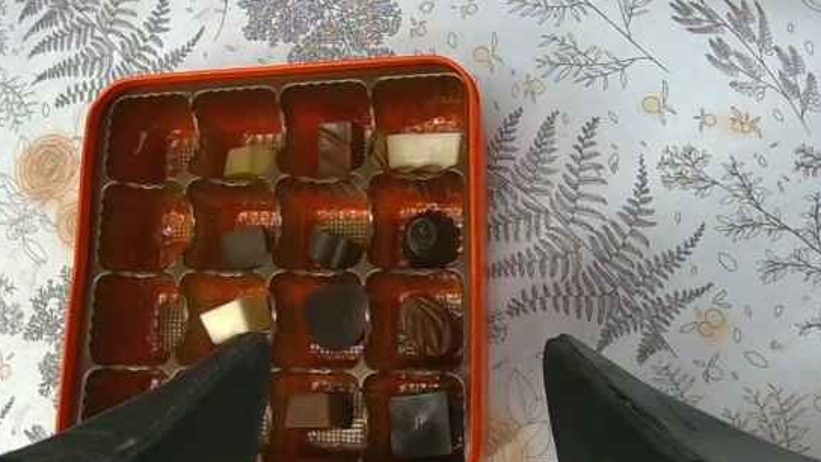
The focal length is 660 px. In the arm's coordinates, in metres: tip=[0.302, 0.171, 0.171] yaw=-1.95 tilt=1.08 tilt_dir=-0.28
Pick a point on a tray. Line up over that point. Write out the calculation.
Tray: pixel (160, 201)
Spot straight below the gripper: (459, 369)
Gap right in the picture: about -0.153 m
Gap up in the picture: about 0.087 m
Picture right, in the arm's axes = (cos(yaw), sin(yaw)) = (cos(-1.95), sin(-1.95)) = (-0.370, -0.929)
Picture up, in the arm's axes = (-sin(yaw), cos(yaw)) = (0.929, -0.370)
Move = gap right * picture right + gap up * picture up = -0.153 * (-0.370, -0.929) + 0.087 * (0.929, -0.370) = (0.137, 0.110) m
Target = tip + move = (0.302, 0.171) + (0.137, 0.110) = (0.439, 0.281) m
Distance to move = sqrt(0.137^2 + 0.110^2) = 0.176 m
Lined up to begin with (within 0.02 m)? 0.176 >= 0.02, so no
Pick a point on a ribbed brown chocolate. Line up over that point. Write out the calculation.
Ribbed brown chocolate: pixel (427, 325)
Spot straight below the gripper: (459, 369)
Gap right in the picture: about -0.018 m
Gap up in the picture: about 0.022 m
Picture right, in the arm's axes = (cos(yaw), sin(yaw)) = (cos(-1.95), sin(-1.95)) = (-0.370, -0.929)
Picture up, in the arm's axes = (-sin(yaw), cos(yaw)) = (0.929, -0.370)
Move = gap right * picture right + gap up * picture up = -0.018 * (-0.370, -0.929) + 0.022 * (0.929, -0.370) = (0.027, 0.009) m
Target = tip + move = (0.302, 0.171) + (0.027, 0.009) = (0.329, 0.180) m
Distance to move = sqrt(0.027^2 + 0.009^2) = 0.028 m
Lined up to begin with (within 0.02 m)? 0.028 >= 0.02, so no
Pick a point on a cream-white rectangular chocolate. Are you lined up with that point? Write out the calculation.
Cream-white rectangular chocolate: pixel (240, 317)
Spot straight below the gripper: (459, 369)
Gap right in the picture: about -0.102 m
Gap up in the picture: about 0.025 m
Picture right, in the arm's axes = (cos(yaw), sin(yaw)) = (cos(-1.95), sin(-1.95)) = (-0.370, -0.929)
Picture up, in the arm's axes = (-sin(yaw), cos(yaw)) = (0.929, -0.370)
Move = gap right * picture right + gap up * picture up = -0.102 * (-0.370, -0.929) + 0.025 * (0.929, -0.370) = (0.061, 0.086) m
Target = tip + move = (0.302, 0.171) + (0.061, 0.086) = (0.363, 0.257) m
Distance to move = sqrt(0.061^2 + 0.086^2) = 0.105 m
Lined up (within 0.02 m)? 0.105 >= 0.02, so no
